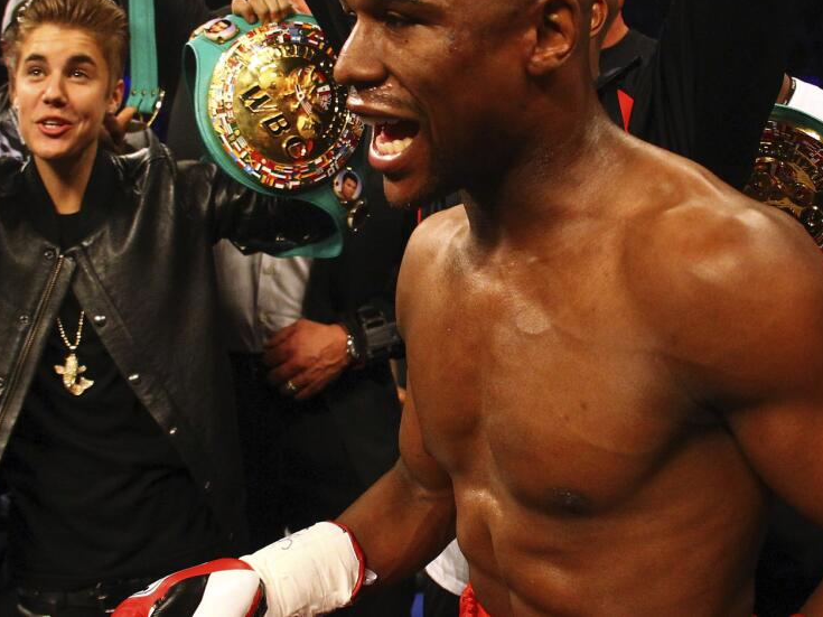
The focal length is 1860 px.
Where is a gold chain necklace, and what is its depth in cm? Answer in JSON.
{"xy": [72, 361], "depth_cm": 236.3}
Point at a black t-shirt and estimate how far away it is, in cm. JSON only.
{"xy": [93, 457], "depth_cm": 236.5}
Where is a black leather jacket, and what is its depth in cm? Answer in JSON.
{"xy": [117, 295], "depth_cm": 235.9}
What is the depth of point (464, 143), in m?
1.785
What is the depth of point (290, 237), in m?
2.398
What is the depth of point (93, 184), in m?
2.435
